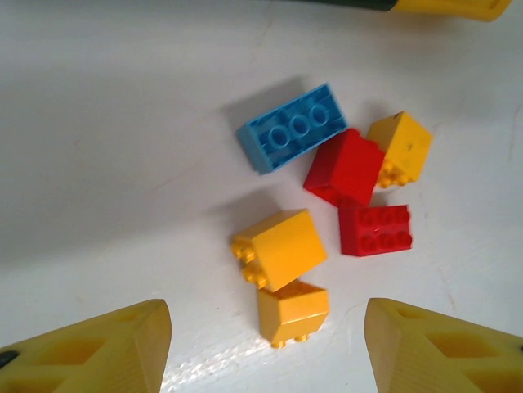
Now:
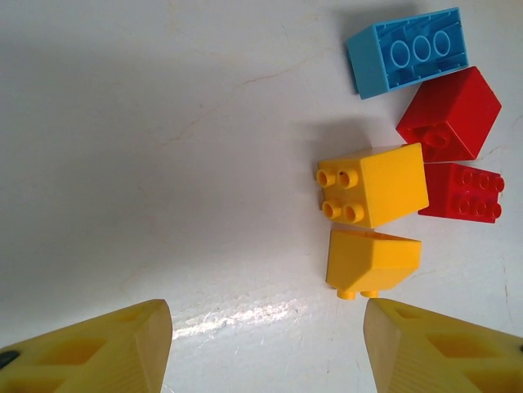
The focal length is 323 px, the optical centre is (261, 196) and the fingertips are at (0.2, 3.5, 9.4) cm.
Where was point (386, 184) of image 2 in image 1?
[281, 252]
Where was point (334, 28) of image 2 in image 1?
[225, 122]
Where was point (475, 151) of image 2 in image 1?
[366, 199]
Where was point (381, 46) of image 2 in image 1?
[259, 135]
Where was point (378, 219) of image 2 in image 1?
[280, 282]
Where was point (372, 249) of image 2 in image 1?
[279, 308]
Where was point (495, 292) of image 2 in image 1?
[439, 303]
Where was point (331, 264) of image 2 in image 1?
[260, 319]
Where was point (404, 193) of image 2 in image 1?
[300, 255]
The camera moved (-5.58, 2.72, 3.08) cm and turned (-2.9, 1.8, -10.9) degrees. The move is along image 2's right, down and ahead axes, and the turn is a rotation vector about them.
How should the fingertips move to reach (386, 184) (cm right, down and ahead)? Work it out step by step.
In image 1: (281, 252)
Lens distortion: small
With the camera's turn undone = (281, 252) rotated by (2.9, -1.8, 10.9) degrees = (261, 237)
Disparity in x = 261 - 386 = -125 px
Pixels from centre = 261 - 261 = 0 px
Depth = (focal length * move right - pixels from centre * move ahead) / disparity = (323 * (-5.58) - 0 * 3.08) / (-125) = (-1802.34 - 0) / (-125) = -1802.34 / (-125) = 14.4 cm
Right of the camera = (x - centre x) * depth / focal length = (386 - 261) * 14.4 / 323 = 5.6 cm
Down from the camera = (y - centre y) * depth / focal length = (184 - 196) * 14.4 / 323 = -0.5 cm
Offset = (right, down, depth) - fingertips = (5.6, -0.5, 14.4) - (0.2, 3.5, 9.4) = (5.4, -4.0, 5.0) cm
If I closed now, would that point be between the fingertips? no
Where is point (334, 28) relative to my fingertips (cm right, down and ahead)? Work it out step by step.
In image 1: (225, 122)
Lens distortion: small
With the camera's turn undone = (225, 122) rotated by (2.9, -1.8, 10.9) degrees = (231, 98)
Disparity in x = 231 - 334 = -103 px
Pixels from centre = 231 - 261 = -30 px
Depth = (focal length * move right - pixels from centre * move ahead) / disparity = (323 * (-5.58) - (-30) * 3.08) / (-103) = (-1802.34 - (-92.4)) / (-103) = -1709.94 / (-103) = 16.6 cm
Right of the camera = (x - centre x) * depth / focal length = (334 - 261) * 16.6 / 323 = 3.8 cm
Down from the camera = (y - centre y) * depth / focal length = (28 - 196) * 16.6 / 323 = -8.6 cm
Offset = (right, down, depth) - fingertips = (3.8, -8.6, 16.6) - (0.2, 3.5, 9.4) = (3.6, -12.1, 7.2) cm
If I closed now, would that point be between the fingertips? no
